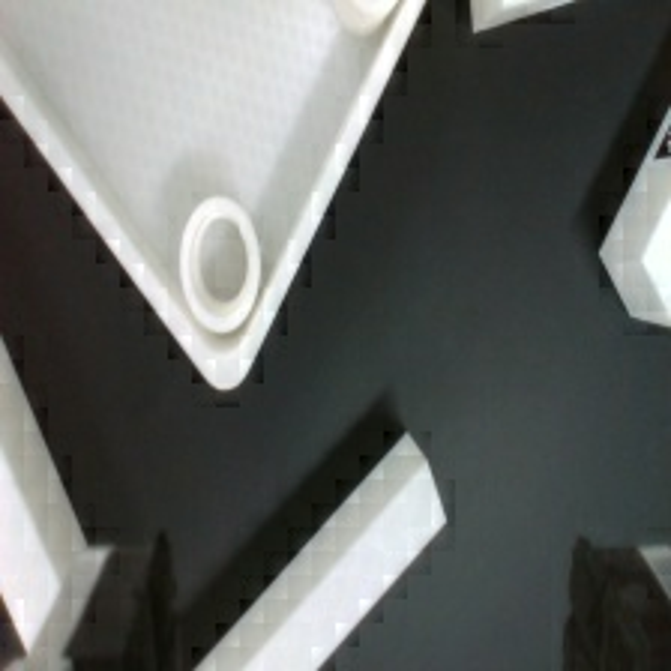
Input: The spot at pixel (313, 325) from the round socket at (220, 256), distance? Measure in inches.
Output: 1.9 in
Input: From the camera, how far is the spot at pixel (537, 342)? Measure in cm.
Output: 26.3 cm
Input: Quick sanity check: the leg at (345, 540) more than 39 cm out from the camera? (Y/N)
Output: N
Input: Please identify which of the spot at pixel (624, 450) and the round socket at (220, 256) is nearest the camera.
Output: The round socket at (220, 256)
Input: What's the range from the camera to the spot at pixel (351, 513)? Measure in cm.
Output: 23.0 cm
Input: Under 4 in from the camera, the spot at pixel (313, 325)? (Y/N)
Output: N
